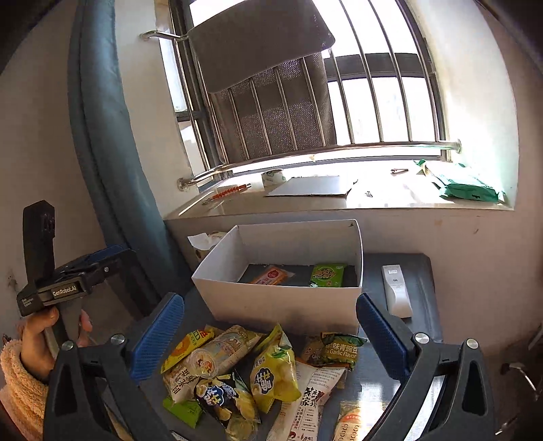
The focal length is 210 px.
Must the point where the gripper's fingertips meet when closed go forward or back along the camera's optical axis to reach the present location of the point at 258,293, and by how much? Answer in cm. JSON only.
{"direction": "forward", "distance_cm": 17.8}

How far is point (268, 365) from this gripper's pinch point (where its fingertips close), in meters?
0.168

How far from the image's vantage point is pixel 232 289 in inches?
12.70

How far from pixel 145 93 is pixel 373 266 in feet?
3.495

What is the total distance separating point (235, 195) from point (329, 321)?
63.2cm

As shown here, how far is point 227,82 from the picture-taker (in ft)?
2.504

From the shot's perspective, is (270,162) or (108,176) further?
(270,162)

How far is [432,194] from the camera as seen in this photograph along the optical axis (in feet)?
1.365

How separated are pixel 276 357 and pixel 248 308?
117 mm

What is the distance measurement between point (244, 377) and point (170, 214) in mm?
714

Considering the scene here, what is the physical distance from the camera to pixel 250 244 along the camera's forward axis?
1.733 feet

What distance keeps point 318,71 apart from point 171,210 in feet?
2.860

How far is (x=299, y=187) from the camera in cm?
68.0

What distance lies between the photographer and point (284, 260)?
514 millimetres

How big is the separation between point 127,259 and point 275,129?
86.5 cm

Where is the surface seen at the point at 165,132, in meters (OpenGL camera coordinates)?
(-0.466, 0.468, -0.790)

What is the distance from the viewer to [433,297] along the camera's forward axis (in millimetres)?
301

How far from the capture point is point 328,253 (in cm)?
45.8

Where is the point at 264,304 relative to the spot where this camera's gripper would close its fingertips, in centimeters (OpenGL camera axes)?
(-0.5, -7.3, -18.7)

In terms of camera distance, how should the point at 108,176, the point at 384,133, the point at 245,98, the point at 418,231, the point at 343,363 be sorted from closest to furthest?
1. the point at 343,363
2. the point at 418,231
3. the point at 108,176
4. the point at 384,133
5. the point at 245,98

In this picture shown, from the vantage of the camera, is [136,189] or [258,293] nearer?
[258,293]

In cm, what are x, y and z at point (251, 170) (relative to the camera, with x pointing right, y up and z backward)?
(-8.6, 36.3, -113.9)

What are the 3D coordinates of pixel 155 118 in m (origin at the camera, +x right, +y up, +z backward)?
(-0.495, 0.517, -0.726)

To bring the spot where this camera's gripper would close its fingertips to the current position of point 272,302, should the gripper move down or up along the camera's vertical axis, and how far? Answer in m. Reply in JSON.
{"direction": "down", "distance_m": 0.066}

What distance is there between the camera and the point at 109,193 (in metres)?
0.577

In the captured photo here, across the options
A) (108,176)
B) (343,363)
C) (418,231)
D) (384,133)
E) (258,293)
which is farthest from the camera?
(384,133)

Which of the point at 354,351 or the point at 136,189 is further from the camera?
the point at 136,189
